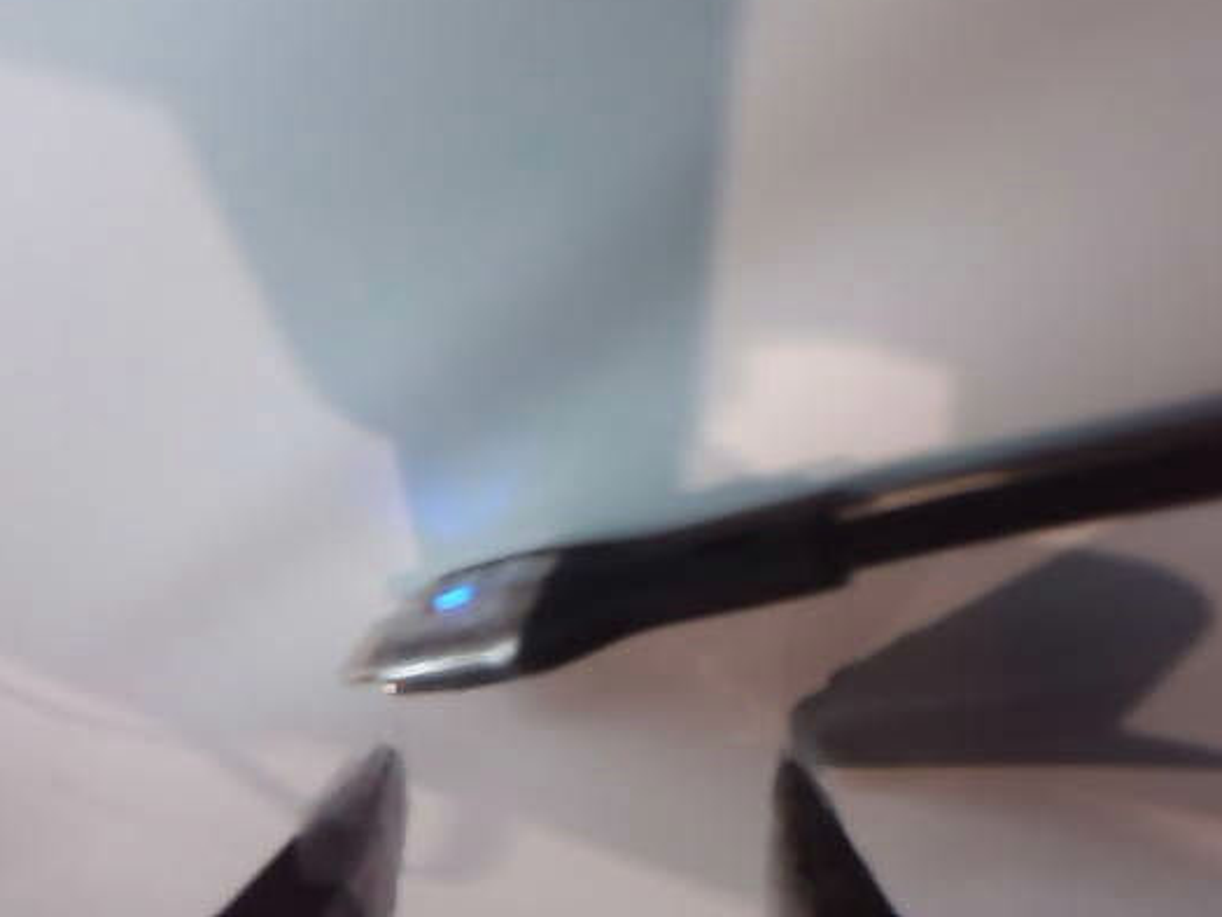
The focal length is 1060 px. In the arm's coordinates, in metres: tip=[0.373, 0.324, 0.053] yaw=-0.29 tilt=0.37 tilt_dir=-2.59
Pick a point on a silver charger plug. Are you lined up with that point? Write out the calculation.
Silver charger plug: at (453, 628)
Where the gripper would land: (618, 658)
Gap right in the image ≈ -0.014 m
Gap up in the image ≈ 0.007 m
Image right, in the arm's axes = (cos(yaw), sin(yaw)) = (cos(-0.29), sin(-0.29)) = (0.958, -0.286)
Image up, in the arm's axes = (-sin(yaw), cos(yaw)) = (0.286, 0.958)
Move = gap right × image right + gap up × image up = -0.014 × (0.958, -0.286) + 0.007 × (0.286, 0.958) = (-0.011, 0.011) m
Target = tip + move = (0.373, 0.324) + (-0.011, 0.011) = (0.362, 0.335) m
Length of the move = √((-0.011)² + 0.011²) = 0.016 m
Lined up (within 0.02 m)? 0.016 < 0.02, so yes
